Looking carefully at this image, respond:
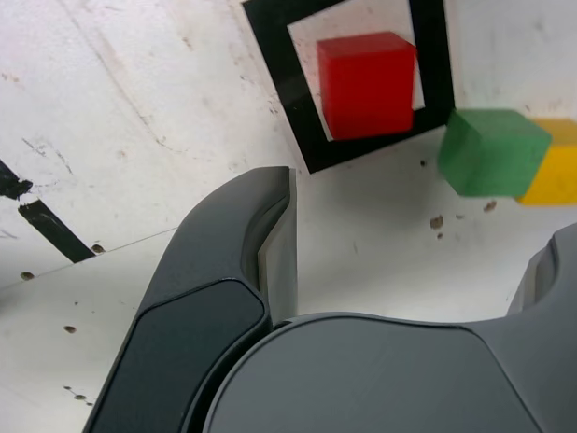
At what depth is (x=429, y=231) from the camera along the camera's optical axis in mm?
279

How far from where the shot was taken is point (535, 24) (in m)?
0.196

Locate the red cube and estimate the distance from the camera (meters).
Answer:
(367,85), 0.169 meters

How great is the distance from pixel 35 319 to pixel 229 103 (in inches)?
10.09

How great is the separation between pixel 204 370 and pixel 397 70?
155mm

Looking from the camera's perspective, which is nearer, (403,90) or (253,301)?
(253,301)

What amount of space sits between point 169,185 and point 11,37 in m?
0.109

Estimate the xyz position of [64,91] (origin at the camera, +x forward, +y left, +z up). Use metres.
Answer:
(0.196, 0.123, 0.068)

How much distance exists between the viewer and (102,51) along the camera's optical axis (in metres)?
0.186

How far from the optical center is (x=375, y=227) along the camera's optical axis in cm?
27.2

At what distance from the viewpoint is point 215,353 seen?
0.206 feet

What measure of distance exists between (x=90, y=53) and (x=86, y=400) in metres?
0.367

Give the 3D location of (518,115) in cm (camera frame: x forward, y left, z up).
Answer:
(21.3, -13.5, 5.9)

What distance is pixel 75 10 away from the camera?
0.572 feet

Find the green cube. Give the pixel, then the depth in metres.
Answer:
[491, 148], 0.190 metres

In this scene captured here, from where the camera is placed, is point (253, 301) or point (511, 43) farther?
point (511, 43)

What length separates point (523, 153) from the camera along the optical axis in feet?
0.628

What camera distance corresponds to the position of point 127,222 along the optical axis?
0.252 meters

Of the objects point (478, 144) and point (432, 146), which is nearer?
point (478, 144)
